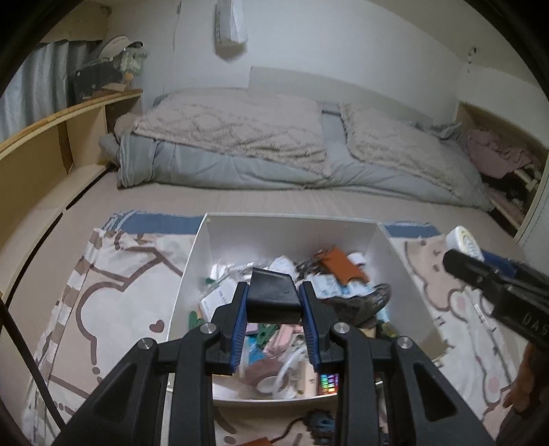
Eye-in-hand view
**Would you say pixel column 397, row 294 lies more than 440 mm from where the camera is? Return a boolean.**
false

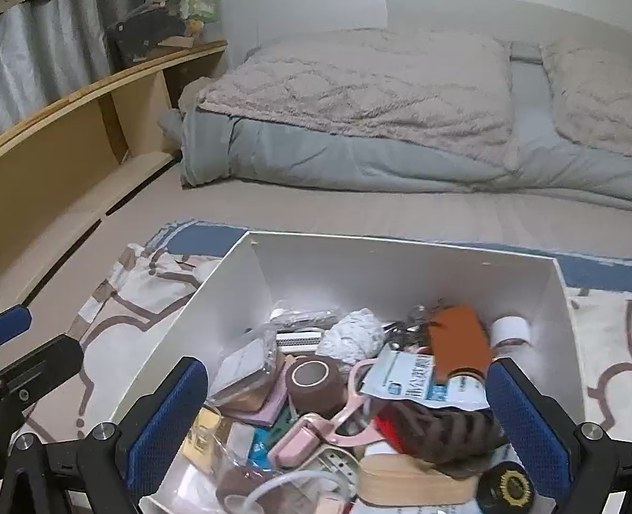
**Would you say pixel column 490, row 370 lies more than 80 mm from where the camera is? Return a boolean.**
true

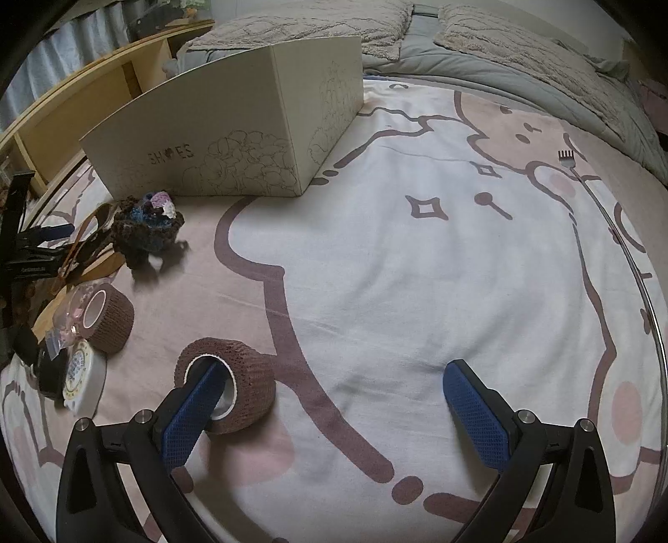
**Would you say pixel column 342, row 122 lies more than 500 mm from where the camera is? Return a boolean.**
false

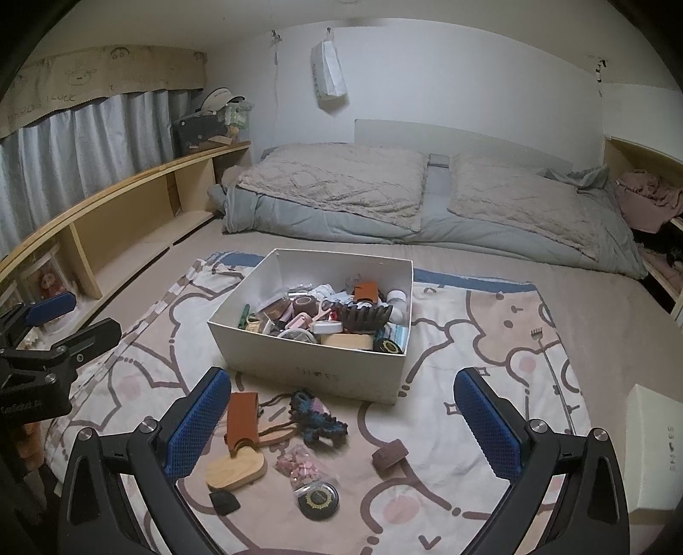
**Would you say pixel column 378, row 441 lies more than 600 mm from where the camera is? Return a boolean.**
false

